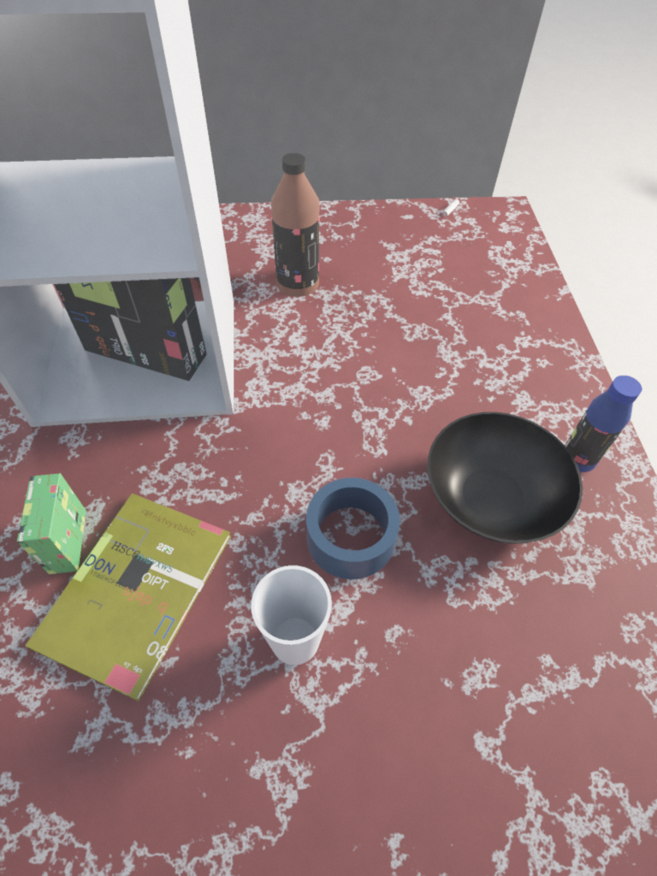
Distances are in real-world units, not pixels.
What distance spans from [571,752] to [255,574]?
350 mm

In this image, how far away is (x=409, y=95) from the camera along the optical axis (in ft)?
3.54

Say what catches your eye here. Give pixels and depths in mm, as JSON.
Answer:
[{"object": "book", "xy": [131, 595], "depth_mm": 603}]

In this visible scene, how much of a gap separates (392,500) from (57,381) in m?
0.48

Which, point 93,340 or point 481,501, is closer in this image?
point 481,501

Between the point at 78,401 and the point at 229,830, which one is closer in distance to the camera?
the point at 229,830

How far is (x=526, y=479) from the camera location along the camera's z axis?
0.70 meters

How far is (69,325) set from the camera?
834mm

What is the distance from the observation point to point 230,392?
0.73m

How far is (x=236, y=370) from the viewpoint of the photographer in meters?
0.80

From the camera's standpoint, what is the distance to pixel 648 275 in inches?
80.47

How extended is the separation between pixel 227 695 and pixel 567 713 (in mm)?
328

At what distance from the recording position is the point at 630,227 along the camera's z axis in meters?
2.21

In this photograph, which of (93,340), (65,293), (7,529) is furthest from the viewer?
(93,340)

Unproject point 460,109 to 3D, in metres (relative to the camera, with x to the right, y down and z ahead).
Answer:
(0.254, -0.630, 1.108)

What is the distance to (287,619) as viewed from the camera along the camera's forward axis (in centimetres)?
59.7

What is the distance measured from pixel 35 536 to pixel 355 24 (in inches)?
37.82

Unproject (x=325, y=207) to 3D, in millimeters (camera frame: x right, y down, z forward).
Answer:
(-5, -410, 1027)
